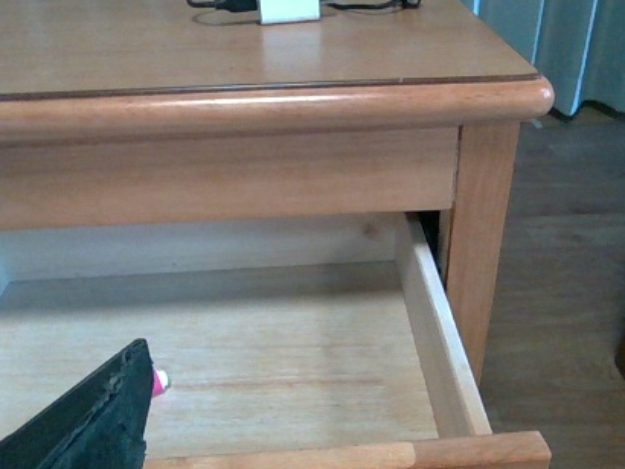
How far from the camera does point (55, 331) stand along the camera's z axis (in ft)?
1.566

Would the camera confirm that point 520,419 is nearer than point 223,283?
No

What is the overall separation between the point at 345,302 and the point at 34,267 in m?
0.266

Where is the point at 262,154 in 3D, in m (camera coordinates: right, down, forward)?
(-0.030, -0.049, 0.370)

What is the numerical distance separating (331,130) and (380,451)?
0.189m

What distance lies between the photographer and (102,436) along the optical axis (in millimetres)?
86

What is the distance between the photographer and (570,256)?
1028mm

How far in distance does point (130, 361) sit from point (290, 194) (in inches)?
11.64

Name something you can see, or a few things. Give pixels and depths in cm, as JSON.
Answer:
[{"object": "drawer", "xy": [432, 349], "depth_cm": 38.7}]

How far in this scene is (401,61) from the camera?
0.384 metres

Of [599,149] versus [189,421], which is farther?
[599,149]

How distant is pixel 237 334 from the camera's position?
46.5 cm

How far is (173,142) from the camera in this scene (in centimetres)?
36.3

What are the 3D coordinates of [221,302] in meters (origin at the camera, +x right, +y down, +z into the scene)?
(-0.073, 0.055, 0.496)

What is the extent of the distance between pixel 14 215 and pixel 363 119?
0.749ft

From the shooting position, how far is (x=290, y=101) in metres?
0.347

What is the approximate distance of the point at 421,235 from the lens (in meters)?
0.442

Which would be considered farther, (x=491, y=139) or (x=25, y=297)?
(x=25, y=297)
